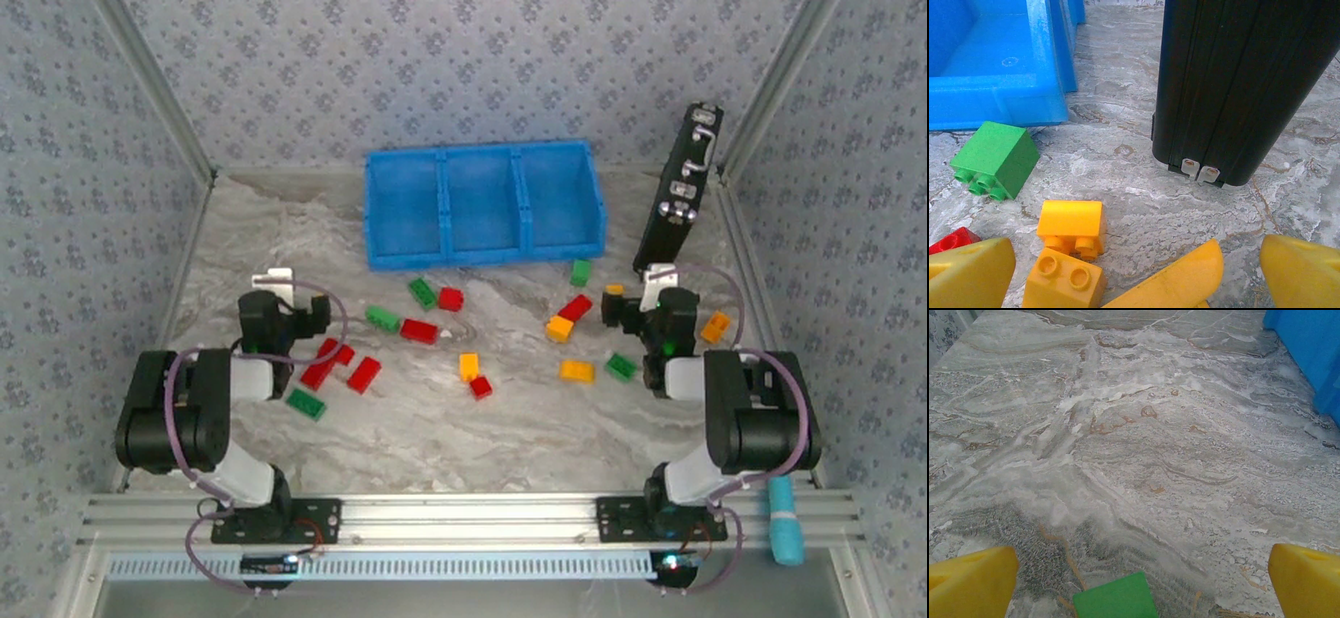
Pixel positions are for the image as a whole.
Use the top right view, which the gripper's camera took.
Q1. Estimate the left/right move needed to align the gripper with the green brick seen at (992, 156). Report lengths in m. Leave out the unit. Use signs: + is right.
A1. -0.088

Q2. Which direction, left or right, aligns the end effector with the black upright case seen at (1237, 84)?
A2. right

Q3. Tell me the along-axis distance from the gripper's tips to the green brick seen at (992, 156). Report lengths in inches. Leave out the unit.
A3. 2.7

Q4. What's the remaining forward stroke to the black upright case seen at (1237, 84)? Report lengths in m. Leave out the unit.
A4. 0.033

